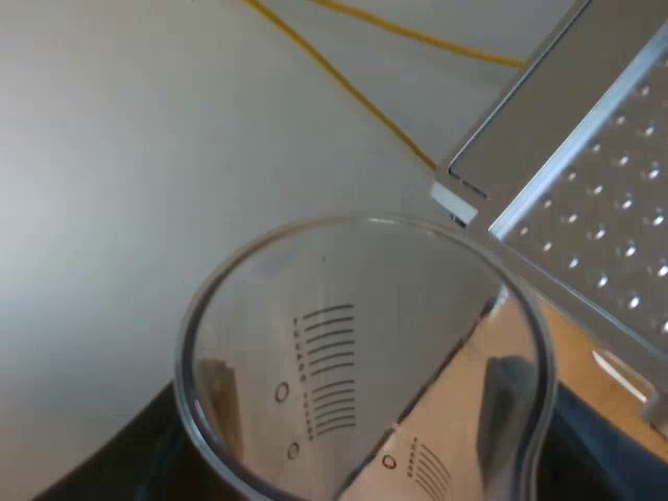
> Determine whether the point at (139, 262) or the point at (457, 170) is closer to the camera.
the point at (457, 170)
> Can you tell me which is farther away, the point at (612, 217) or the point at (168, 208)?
the point at (168, 208)
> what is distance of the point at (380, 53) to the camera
approximately 74.7 centimetres
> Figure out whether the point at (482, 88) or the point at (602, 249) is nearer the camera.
the point at (602, 249)
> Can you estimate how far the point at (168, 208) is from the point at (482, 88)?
approximately 40.9 centimetres
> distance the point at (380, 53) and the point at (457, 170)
approximately 42.2 centimetres
